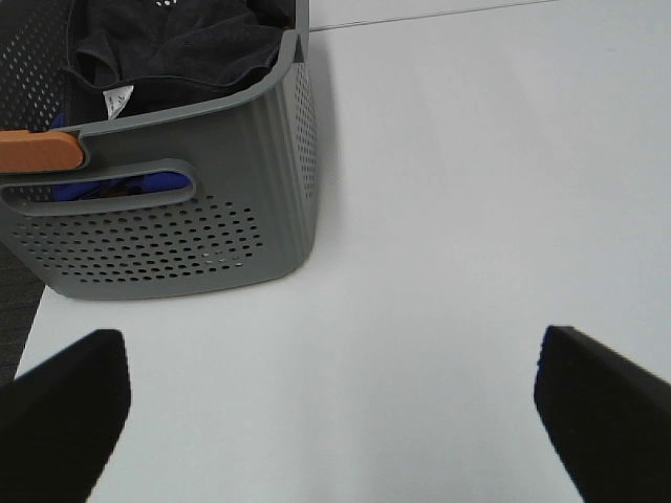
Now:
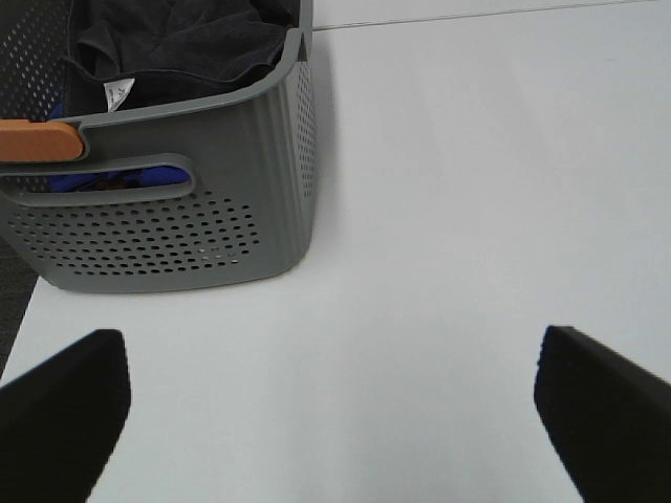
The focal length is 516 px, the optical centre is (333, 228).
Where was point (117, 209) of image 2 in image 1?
[120, 216]
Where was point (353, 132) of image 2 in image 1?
[354, 132]
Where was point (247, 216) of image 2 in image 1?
[250, 219]
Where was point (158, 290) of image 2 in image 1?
[164, 296]
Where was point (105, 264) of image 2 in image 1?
[110, 271]
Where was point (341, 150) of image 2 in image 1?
[342, 150]
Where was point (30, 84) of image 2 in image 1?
[31, 95]
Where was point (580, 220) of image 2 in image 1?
[583, 213]
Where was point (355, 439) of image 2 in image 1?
[364, 438]
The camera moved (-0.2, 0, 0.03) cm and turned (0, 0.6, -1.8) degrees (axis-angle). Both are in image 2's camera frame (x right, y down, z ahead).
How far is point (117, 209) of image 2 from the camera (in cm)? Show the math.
Match in image 1: (120, 216)
Lens distortion: small
Corrected for the turn = (120, 216) rotated by (0, -0.6, 1.8) degrees = (114, 209)
Parallax in x = 114 − 117 = -3 px, too small to triangulate
Depth by eye ≈ 34.3 cm
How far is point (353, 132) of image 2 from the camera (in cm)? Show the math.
Match in image 1: (354, 132)
Lens distortion: small
Corrected for the turn = (354, 132) rotated by (0, -0.6, 1.8) degrees = (352, 133)
Parallax in x = 352 − 353 = -1 px, too small to triangulate
Depth by eye ≈ 55.4 cm
